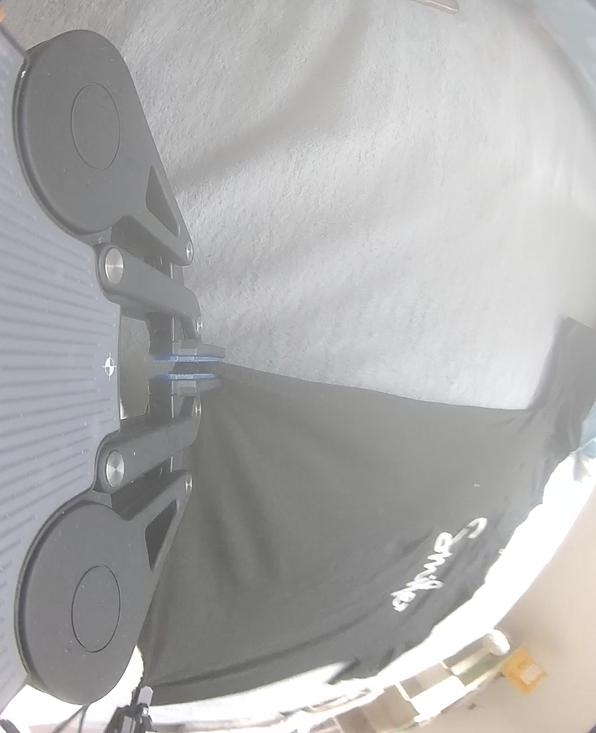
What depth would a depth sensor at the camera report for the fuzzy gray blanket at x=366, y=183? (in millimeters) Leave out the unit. 194
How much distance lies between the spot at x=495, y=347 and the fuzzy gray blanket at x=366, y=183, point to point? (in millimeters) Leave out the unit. 192
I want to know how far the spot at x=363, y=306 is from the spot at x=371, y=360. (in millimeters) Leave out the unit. 40
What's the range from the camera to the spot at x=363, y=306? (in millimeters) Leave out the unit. 222
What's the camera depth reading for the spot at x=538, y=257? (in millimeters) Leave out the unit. 272
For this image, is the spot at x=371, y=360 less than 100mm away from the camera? No
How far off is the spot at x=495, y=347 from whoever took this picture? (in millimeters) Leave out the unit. 284
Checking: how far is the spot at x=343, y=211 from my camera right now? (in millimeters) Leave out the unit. 196
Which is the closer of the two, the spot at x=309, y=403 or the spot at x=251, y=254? spot at x=251, y=254
